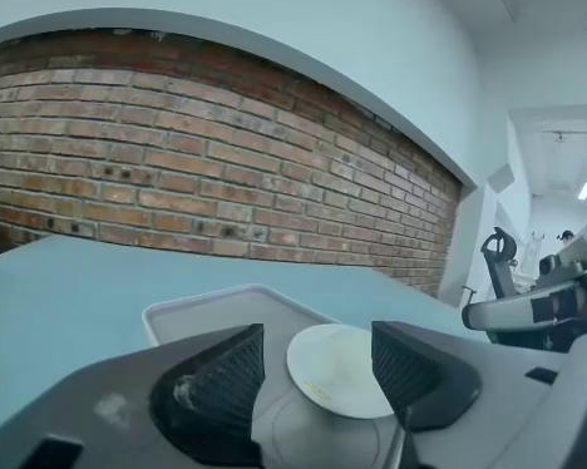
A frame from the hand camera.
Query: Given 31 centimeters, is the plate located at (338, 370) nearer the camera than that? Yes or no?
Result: yes
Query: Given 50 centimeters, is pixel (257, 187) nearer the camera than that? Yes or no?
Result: no
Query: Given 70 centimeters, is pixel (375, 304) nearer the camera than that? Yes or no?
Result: yes
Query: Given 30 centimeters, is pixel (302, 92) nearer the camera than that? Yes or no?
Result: no
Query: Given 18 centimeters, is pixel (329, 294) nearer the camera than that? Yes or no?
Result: no
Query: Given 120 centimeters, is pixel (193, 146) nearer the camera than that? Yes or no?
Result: yes
